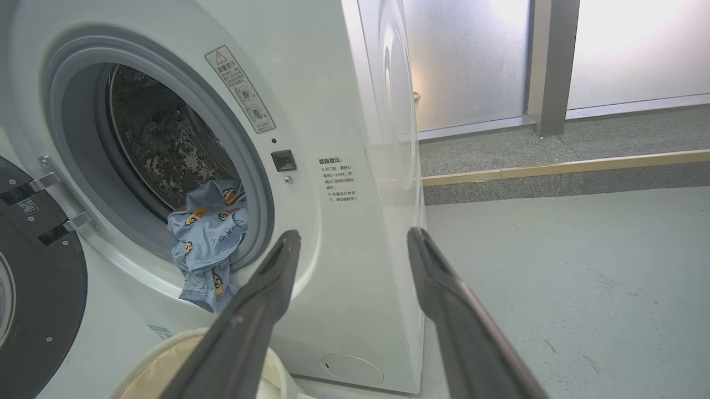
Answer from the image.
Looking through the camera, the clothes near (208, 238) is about 407 mm away.
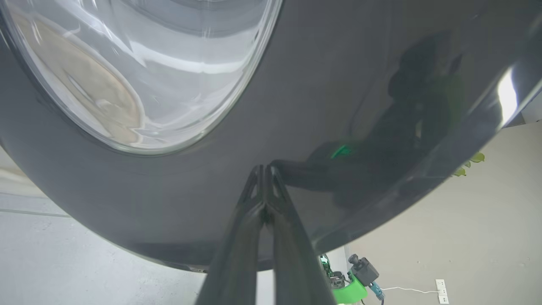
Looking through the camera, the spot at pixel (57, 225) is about 451 mm away.
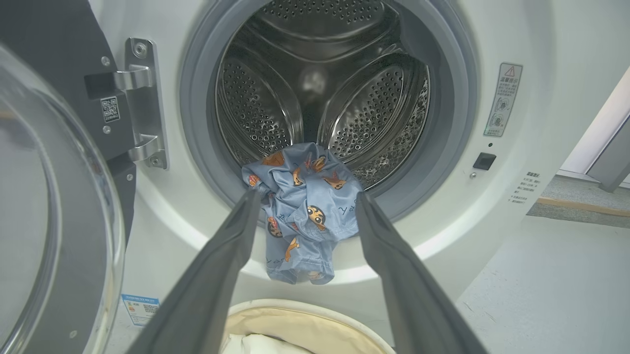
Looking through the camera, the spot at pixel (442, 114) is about 296 mm away.
